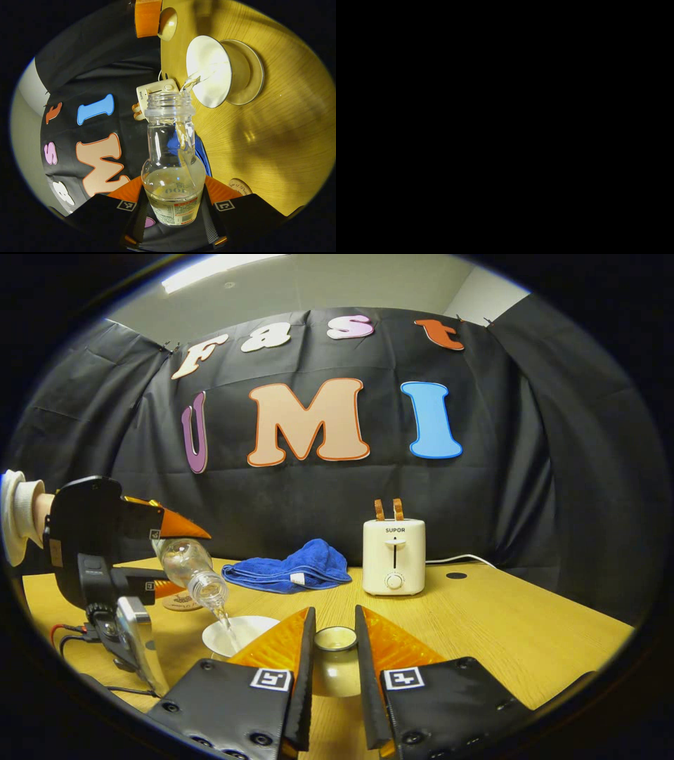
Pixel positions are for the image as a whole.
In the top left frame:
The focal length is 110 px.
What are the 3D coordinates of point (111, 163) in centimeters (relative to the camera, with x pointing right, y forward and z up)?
(-26.0, 43.8, -19.3)

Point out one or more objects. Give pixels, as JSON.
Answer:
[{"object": "white teacup", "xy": [208, 71]}, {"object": "water bottle", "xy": [172, 164]}, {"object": "round coaster", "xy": [239, 186]}]

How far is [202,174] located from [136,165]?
435 millimetres

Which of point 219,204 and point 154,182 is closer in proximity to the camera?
point 219,204

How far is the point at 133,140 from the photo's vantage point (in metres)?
0.504

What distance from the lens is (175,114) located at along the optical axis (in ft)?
0.276

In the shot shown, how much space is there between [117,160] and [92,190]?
0.822ft

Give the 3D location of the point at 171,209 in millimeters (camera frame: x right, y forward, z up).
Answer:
(2, 80, -91)

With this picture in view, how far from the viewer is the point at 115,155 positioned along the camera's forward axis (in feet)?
1.503

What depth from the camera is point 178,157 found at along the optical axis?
0.293 ft

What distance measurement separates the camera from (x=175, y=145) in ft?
0.289

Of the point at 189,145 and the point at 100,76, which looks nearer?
the point at 189,145

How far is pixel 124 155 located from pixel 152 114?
0.457 m

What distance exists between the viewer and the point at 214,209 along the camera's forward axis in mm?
57

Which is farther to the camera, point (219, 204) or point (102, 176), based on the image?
point (102, 176)

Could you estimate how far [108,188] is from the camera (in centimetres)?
39.5

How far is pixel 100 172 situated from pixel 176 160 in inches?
19.95

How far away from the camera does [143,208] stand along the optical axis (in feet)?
0.238
